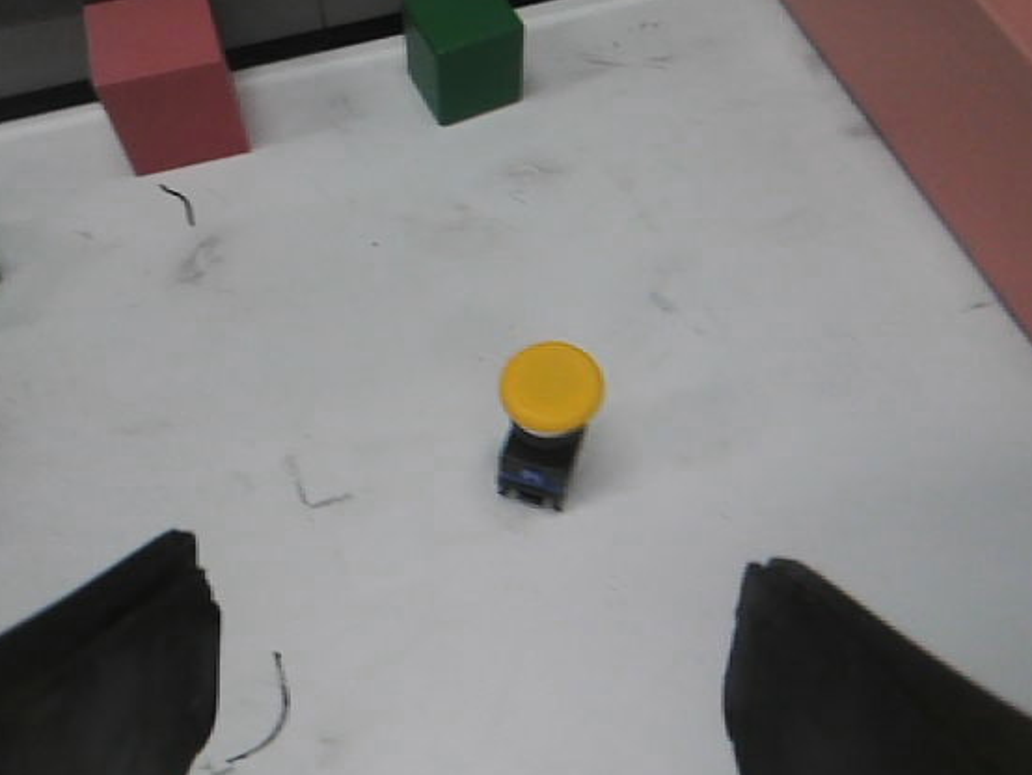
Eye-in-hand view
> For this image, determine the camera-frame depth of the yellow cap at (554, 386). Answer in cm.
I'd say 32.8 cm.
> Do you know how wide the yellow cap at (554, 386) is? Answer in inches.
I'd put it at 1.4 in.
